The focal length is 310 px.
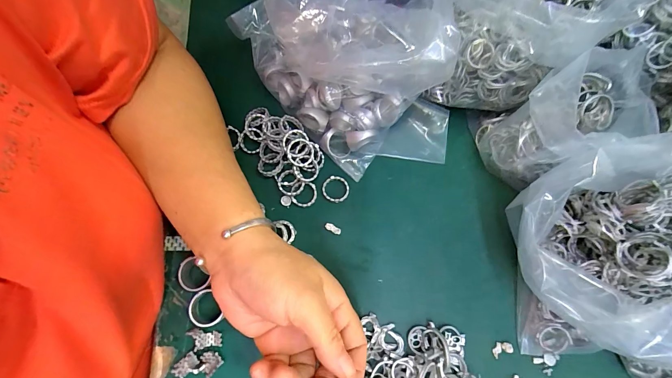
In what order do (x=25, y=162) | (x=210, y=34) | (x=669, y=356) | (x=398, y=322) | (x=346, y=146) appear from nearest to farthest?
(x=25, y=162) → (x=669, y=356) → (x=398, y=322) → (x=346, y=146) → (x=210, y=34)

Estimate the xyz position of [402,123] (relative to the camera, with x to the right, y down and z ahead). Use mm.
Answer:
(64, -64, 296)

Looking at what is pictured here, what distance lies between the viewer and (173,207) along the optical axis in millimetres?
218

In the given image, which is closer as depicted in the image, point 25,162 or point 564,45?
point 25,162

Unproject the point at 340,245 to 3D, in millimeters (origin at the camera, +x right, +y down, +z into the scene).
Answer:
(4, 49, 266)

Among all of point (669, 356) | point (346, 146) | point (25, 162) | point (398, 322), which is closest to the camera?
point (25, 162)

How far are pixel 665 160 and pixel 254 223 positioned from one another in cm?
26.1

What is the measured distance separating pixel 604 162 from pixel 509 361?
16.2 centimetres

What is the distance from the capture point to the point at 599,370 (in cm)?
23.8

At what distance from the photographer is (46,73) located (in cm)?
16.4

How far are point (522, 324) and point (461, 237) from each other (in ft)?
0.264

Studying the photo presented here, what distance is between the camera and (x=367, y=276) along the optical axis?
25.9cm

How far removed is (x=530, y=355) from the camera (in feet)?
0.787

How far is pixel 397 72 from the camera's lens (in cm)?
22.4

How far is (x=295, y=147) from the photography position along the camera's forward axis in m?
0.274

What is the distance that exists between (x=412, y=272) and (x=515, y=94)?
169 mm

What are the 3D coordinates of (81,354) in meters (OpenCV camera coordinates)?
(-0.150, 0.097, 0.180)

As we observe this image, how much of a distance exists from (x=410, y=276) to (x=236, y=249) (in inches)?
5.78

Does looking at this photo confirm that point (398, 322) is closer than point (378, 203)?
Yes

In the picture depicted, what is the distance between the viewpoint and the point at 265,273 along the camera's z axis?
181 mm

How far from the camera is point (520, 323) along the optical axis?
246 mm

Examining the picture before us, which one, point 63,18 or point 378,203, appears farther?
point 378,203

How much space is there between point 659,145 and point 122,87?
341mm
